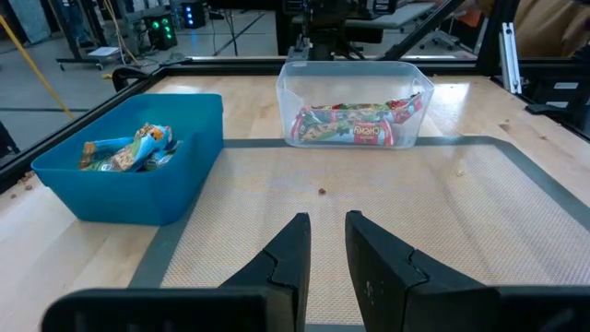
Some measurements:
### Still short of the blue bin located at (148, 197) after the jaws advance 22 cm straight ahead? True or false?
false

### How much left-right adjustment before the fingers are lined up with the blue bin? In centimetres, please. Answer in a sentence.
It comes to 14.2 cm left.

